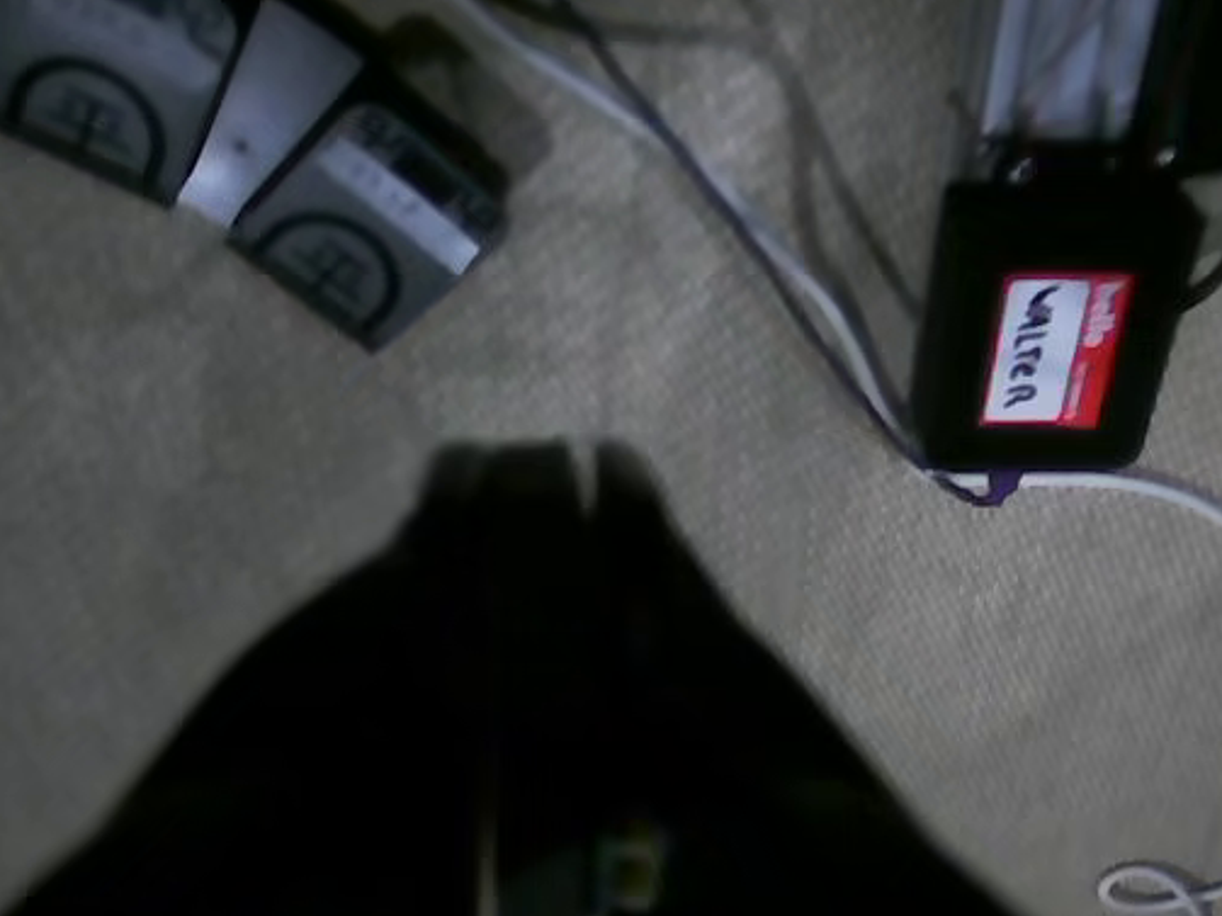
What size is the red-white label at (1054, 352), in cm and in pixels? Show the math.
Actual size ≈ 7.2 cm
Edges: (1039, 428), (1071, 274)
Apparent size = √((1071 − 1039)² + (428 − 274)²) = 157 px
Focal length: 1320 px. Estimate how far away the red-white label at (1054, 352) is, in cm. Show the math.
Depth = focal length × actual size / apparent size = 1320 × 7.2 / 157 = 60.5 cm
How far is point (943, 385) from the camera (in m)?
0.603
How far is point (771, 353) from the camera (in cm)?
69.6
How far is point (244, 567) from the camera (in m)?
0.796
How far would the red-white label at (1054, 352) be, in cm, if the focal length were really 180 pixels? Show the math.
Depth = focal length × actual size / apparent size = 180 × 7.2 / 157 = 8.3 cm
